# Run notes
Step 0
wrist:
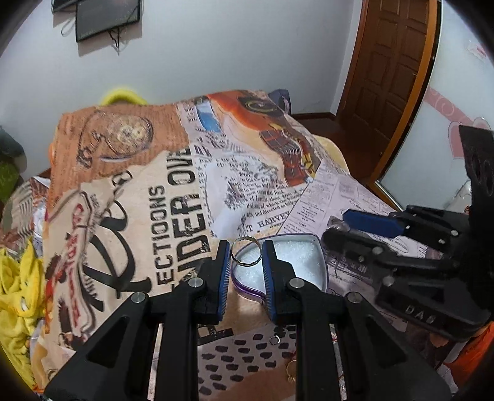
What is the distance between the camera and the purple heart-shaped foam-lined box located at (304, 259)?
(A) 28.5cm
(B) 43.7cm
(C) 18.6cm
(C)
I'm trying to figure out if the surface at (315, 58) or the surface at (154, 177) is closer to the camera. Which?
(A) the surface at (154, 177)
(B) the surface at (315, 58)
(A)
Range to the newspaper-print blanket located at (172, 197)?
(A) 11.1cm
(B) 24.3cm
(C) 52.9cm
(B)
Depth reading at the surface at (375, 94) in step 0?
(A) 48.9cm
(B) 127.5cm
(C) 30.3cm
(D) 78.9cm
(B)
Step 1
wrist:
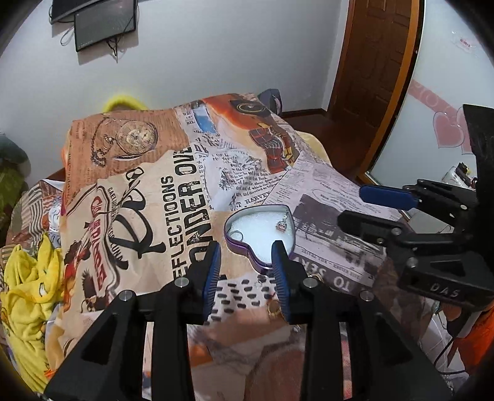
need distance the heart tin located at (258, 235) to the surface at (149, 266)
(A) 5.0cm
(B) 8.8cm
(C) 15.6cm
(C)
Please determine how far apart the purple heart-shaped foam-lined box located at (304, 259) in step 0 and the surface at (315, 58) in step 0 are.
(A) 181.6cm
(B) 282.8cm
(A)
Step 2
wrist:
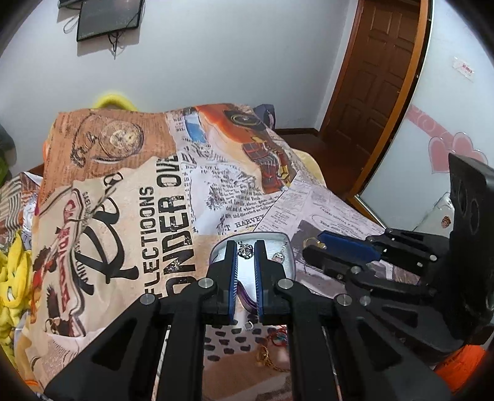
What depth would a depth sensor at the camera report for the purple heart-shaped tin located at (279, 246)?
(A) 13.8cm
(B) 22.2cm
(B)
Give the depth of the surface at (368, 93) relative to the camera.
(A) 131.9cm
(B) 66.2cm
(A)
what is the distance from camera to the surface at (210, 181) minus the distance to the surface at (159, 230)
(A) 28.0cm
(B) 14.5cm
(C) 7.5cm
(C)
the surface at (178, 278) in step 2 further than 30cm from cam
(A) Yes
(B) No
(B)
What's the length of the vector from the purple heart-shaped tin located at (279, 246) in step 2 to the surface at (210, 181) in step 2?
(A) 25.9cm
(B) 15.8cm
(B)
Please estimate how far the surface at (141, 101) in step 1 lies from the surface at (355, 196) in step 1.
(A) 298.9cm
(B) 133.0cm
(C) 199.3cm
(B)
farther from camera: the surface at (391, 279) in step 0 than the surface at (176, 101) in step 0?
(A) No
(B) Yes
(A)
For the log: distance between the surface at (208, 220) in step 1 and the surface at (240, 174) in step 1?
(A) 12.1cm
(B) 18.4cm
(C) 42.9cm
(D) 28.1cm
(A)
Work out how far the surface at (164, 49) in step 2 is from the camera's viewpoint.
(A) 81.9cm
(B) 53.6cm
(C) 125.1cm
(A)
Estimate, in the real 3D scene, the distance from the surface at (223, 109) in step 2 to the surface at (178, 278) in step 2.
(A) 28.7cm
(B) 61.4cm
(B)
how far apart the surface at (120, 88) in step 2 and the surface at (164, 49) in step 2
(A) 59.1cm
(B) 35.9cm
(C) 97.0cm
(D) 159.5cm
(B)
